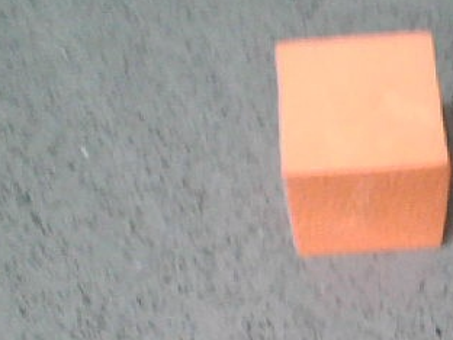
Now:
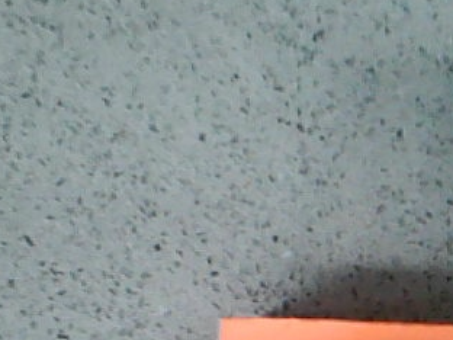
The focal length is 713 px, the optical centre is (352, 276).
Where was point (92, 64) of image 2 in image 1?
[178, 24]
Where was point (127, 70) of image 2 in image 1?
[199, 25]
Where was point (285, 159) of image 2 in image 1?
hidden
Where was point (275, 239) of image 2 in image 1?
hidden
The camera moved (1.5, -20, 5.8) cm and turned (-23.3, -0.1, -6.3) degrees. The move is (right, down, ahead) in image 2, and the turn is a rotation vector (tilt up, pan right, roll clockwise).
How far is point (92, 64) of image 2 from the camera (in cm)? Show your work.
Match in image 1: (178, 24)
Lens distortion: small
Corrected for the turn = (178, 24) rotated by (23.3, 0.1, 6.3) degrees = (185, -409)
Parallax in y = -409 - 64 = -473 px
Pixels from centre = -409 - 276 = -685 px
Depth = (focal length · move down - pixels from centre · move ahead) / parallax = (713 · (-20) - (-685) · 5.8) / (-473) = (-14260 - (-3973)) / (-473) = -10287 / (-473) = 21.7 cm
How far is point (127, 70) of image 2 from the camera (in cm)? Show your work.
Match in image 1: (199, 25)
Lens distortion: small
Corrected for the turn = (199, 25) rotated by (23.3, 0.1, 6.3) degrees = (212, -404)
Parallax in y = -404 - 70 = -474 px
Pixels from centre = -404 - 276 = -680 px
Depth = (focal length · move down - pixels from centre · move ahead) / parallax = (713 · (-20) - (-680) · 5.8) / (-474) = (-14260 - (-3944)) / (-474) = -10316 / (-474) = 21.8 cm
